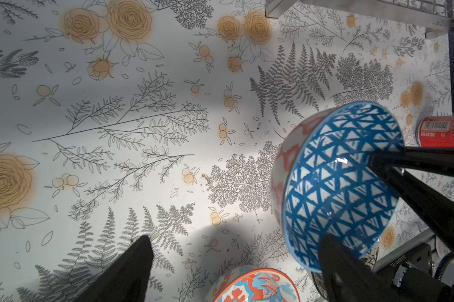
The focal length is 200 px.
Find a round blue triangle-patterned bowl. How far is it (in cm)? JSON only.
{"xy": [338, 201], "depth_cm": 17.8}
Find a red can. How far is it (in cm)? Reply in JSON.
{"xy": [442, 131], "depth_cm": 35.6}
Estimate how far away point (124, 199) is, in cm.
20.0
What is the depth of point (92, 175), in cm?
18.9
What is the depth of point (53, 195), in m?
0.178
